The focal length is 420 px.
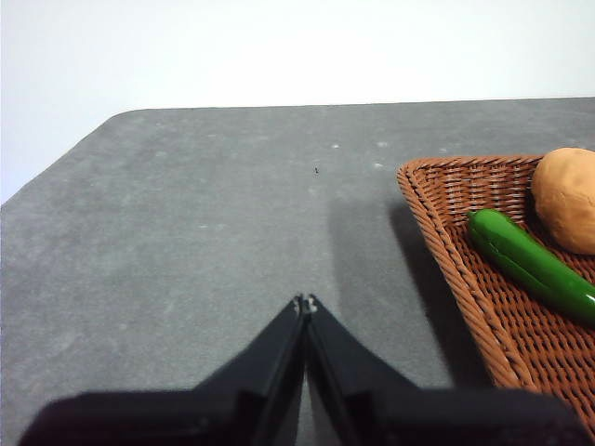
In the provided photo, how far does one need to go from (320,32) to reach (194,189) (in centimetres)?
37.2

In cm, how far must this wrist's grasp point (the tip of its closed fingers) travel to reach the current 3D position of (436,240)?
17.1

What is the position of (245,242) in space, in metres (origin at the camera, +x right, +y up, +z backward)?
(-0.054, -0.018, -0.386)

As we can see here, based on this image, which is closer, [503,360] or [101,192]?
[503,360]

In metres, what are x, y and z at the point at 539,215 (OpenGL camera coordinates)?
(0.195, 0.007, -0.352)

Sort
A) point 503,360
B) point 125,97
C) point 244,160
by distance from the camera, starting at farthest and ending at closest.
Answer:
1. point 125,97
2. point 244,160
3. point 503,360

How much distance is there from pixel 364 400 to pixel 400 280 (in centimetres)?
28.4

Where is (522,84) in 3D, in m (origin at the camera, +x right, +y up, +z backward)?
(0.384, 0.246, -0.747)

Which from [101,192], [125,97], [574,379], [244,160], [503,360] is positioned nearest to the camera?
[503,360]

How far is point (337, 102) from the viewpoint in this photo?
74.8cm

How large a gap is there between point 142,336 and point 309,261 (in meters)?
0.141

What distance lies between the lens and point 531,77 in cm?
74.2

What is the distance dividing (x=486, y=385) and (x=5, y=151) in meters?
0.846

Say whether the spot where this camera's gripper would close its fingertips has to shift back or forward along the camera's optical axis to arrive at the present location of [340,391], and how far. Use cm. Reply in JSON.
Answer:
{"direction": "back", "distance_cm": 4.6}

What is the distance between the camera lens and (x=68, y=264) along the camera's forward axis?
14.23 inches

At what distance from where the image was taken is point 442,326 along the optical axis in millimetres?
292

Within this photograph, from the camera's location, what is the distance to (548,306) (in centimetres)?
29.0

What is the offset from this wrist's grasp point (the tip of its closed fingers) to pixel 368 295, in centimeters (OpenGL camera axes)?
(4.8, -2.5, -19.9)

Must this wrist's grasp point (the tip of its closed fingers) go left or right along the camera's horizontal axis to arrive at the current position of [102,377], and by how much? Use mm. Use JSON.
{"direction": "left", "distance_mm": 125}

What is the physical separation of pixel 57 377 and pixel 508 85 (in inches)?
30.78

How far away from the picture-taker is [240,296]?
1.060ft

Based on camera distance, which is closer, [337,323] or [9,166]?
[337,323]

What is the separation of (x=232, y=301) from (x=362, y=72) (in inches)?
21.06

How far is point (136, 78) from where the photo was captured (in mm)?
711

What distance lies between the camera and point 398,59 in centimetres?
71.4

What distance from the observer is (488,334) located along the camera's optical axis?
20.3 cm

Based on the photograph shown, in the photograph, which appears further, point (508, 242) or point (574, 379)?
point (508, 242)
